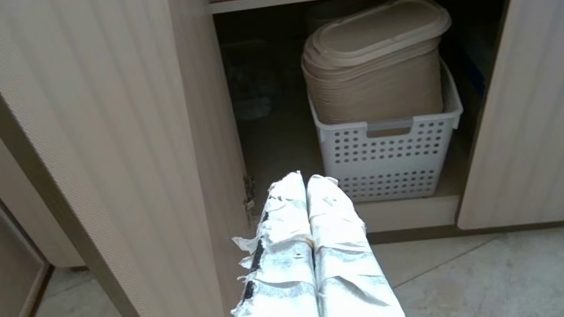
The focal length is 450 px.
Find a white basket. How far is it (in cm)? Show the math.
Pixel: (382, 155)
Opposite edges: (324, 162), (458, 122)
Span in the image = sqrt((458 - 324)^2 + (162 - 122)^2) = 140 px
Real span ≈ 24.2 cm
Depth = focal length * real span / span in the image = 450 * 24.2 / 140 = 77.8 cm
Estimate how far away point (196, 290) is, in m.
0.46
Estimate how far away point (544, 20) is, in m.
0.58
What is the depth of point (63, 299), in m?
0.93
